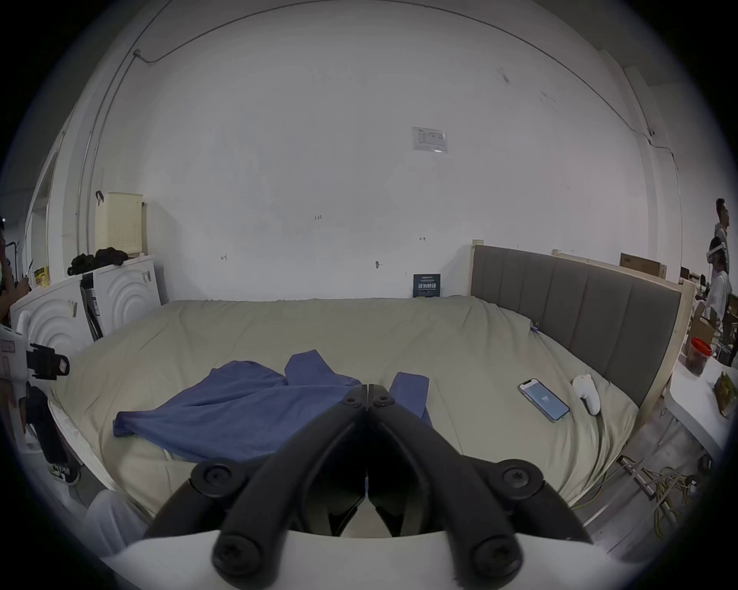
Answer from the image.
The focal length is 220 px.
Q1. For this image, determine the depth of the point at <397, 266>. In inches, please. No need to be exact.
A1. ~50in

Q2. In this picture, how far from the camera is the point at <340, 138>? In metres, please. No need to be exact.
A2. ~1.05m

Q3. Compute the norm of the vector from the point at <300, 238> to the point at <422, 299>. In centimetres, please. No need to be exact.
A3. ~78cm

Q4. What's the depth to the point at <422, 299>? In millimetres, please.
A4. ~1195mm

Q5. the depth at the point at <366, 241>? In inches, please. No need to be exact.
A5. ~48in

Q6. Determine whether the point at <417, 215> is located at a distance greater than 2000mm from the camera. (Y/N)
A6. N

